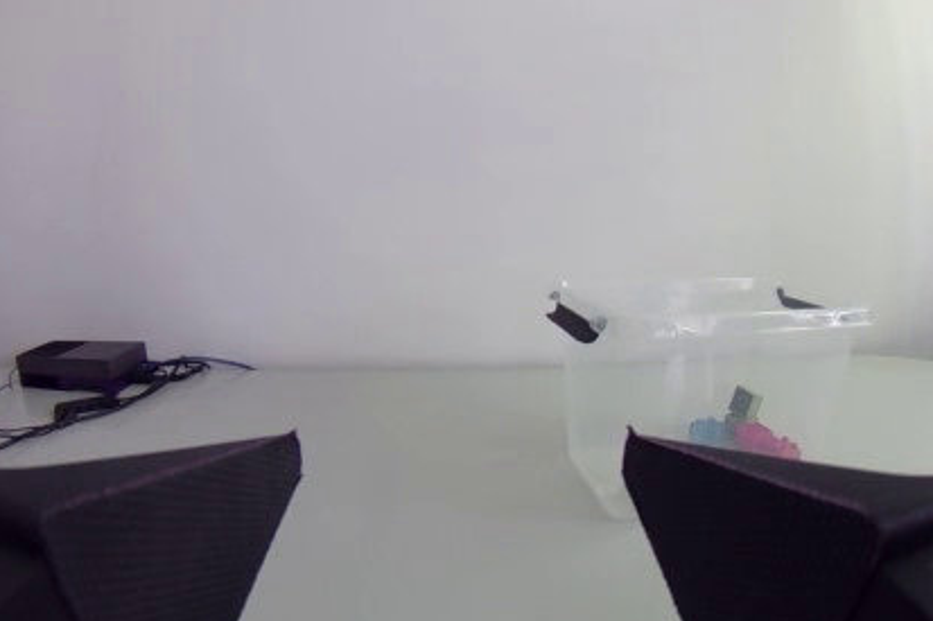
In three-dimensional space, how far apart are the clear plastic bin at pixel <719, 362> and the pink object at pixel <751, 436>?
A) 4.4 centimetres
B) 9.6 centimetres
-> B
